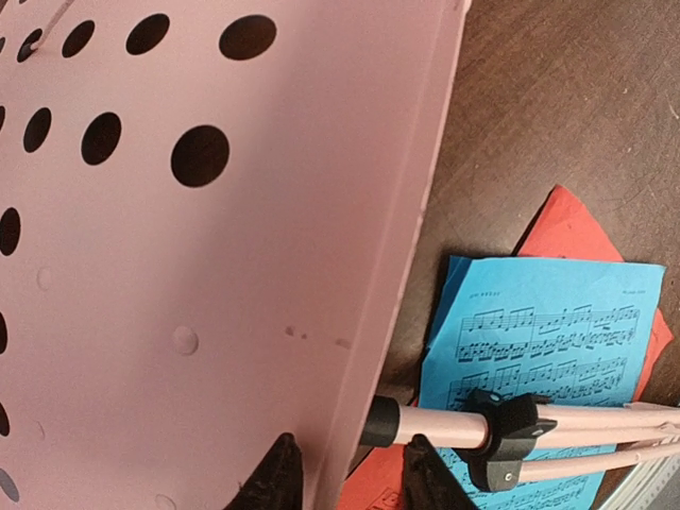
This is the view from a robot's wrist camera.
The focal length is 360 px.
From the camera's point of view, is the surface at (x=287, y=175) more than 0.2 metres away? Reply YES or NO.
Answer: NO.
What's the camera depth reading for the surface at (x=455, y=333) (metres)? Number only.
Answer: 0.190
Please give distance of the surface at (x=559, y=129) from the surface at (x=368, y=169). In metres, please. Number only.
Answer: 0.171
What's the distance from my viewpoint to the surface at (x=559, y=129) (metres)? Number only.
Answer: 0.190
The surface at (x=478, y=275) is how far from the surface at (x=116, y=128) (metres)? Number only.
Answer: 0.177
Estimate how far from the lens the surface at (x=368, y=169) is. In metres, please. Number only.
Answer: 0.095
